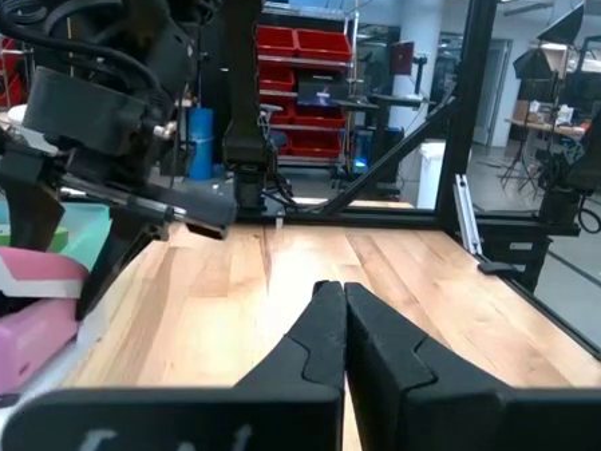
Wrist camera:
Q1. Quick one: depth of the spot at pixel (344, 35)?
A1. Approximately 12.2 ft

Q2. The spot at pixel (344, 35) from the spot at pixel (570, 344), distance?
A2. Approximately 12.2 ft

Q3. How far from the camera would you say the spot at pixel (299, 22) is?
A3. Approximately 12.2 ft

